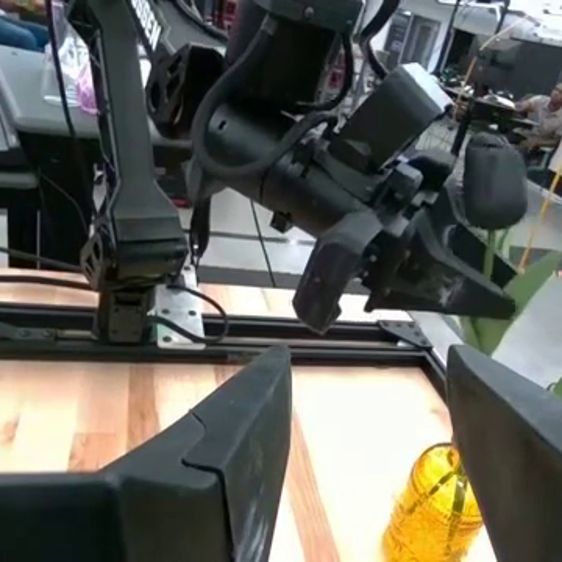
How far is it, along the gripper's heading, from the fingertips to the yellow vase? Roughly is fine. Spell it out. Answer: Nineteen centimetres
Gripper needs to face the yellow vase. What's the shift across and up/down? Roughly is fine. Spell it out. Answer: Seven centimetres to the right, then twenty-five centimetres down
